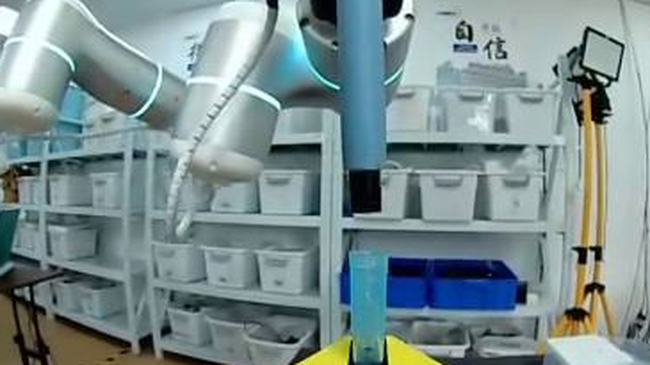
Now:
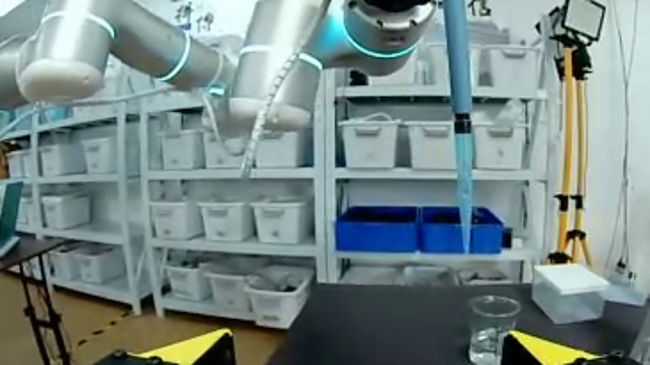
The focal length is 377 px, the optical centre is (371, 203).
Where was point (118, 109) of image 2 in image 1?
[125, 144]
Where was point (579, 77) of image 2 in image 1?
[599, 121]
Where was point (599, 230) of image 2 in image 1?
[618, 282]
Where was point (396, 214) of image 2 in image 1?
[405, 267]
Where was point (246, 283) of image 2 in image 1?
[246, 332]
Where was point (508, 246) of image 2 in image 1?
[523, 302]
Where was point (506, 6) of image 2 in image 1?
[523, 49]
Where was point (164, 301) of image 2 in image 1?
[163, 343]
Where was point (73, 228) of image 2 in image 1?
[78, 260]
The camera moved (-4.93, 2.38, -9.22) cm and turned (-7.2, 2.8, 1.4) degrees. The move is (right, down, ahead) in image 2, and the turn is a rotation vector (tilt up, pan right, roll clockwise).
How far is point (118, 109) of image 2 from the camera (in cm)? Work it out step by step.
Same point in image 1: (125, 144)
Lens distortion: too large to triangulate
Estimated depth ≈ 199.3 cm
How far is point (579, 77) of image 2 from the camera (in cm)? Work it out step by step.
Same point in image 1: (599, 121)
Lens distortion: too large to triangulate
Estimated depth ≈ 177.7 cm
